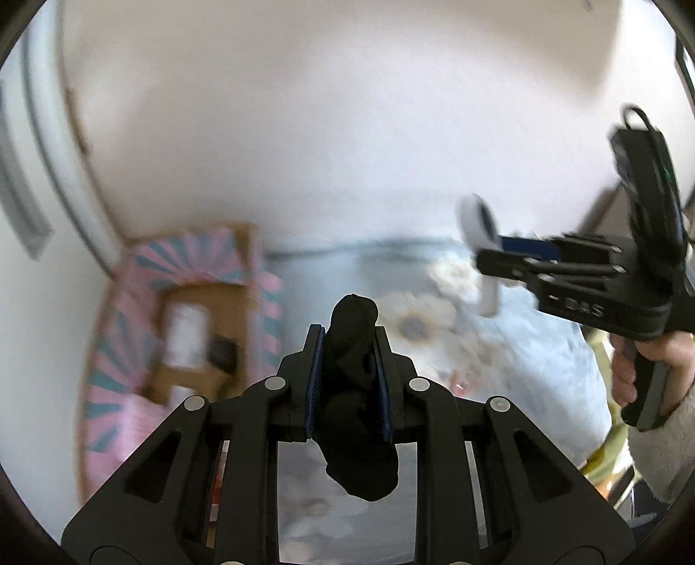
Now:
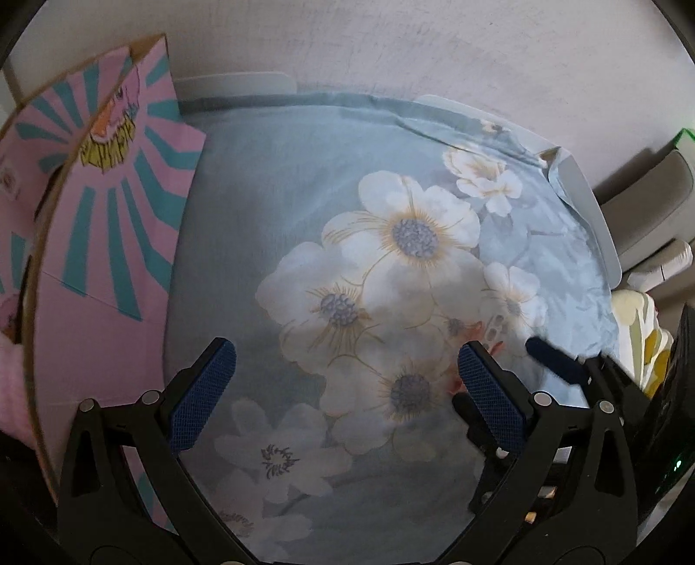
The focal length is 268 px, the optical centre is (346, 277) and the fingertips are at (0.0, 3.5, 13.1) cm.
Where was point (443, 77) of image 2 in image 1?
[420, 221]
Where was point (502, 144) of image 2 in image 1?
[470, 250]
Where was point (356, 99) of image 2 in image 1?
[368, 244]
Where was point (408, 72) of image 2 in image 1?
[397, 223]
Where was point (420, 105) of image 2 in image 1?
[409, 239]
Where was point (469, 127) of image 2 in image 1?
[445, 245]
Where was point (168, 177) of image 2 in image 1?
[265, 309]
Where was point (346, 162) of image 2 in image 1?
[369, 289]
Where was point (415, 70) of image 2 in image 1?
[402, 221]
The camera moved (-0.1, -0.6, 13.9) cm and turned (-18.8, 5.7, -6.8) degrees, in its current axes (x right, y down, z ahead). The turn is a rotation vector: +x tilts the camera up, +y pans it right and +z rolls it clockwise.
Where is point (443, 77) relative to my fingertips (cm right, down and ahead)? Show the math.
Match in image 1: (420, 221)
Lens distortion: too large to triangulate
Estimated depth ≈ 16.1 cm
Right of the camera ≈ 7.8 cm
Down from the camera ≈ -16.1 cm
From the fingertips = (right, down, depth) - fingertips = (7.8, -16.1, 16.1) - (0.0, 3.5, 13.1) = (7.8, -19.6, 3.0) cm
Would closing now pinch that exact spot? no
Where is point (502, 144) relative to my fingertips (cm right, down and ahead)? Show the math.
Match in image 1: (470, 250)
Lens distortion: too large to triangulate
Estimated depth ≈ 21.2 cm
Right of the camera ≈ 15.8 cm
Down from the camera ≈ -13.3 cm
From the fingertips = (right, down, depth) - fingertips = (15.8, -13.3, 21.2) - (0.0, 3.5, 13.1) = (15.8, -16.8, 8.1) cm
Would closing now pinch that exact spot? no
